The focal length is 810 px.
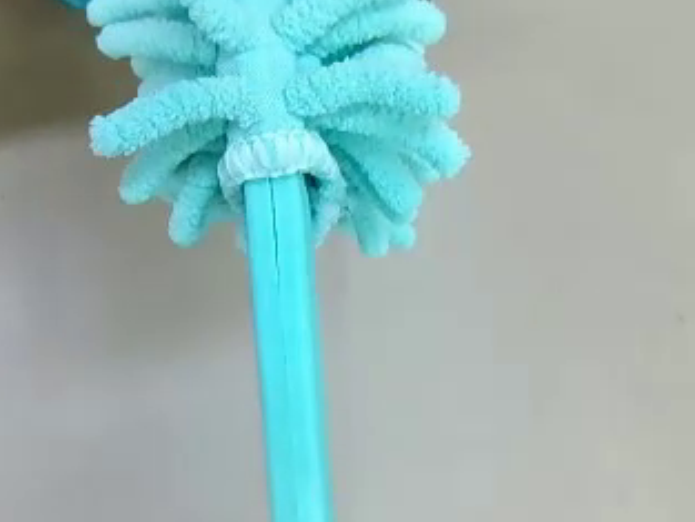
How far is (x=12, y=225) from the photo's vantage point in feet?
1.102

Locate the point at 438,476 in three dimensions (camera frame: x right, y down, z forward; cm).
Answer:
(4.4, 10.0, 36.9)

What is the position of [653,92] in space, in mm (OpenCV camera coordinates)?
(190, -108, 472)

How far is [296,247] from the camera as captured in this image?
0.402ft

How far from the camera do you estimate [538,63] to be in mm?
446

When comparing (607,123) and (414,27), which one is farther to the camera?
(607,123)

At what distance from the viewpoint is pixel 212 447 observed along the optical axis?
0.339 m

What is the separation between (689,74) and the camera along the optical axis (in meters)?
0.487

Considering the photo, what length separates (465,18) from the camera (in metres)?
0.438

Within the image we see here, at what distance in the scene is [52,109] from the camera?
1.162ft

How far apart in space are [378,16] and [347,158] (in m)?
0.025

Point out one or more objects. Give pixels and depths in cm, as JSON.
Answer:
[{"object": "teal duster", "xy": [269, 34], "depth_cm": 12.0}]

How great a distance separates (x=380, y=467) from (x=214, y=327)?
9.9cm

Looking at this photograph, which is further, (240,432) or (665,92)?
(665,92)

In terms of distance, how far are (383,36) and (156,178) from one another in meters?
0.043

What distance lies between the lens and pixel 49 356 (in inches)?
12.88

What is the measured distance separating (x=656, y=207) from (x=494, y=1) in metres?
0.149
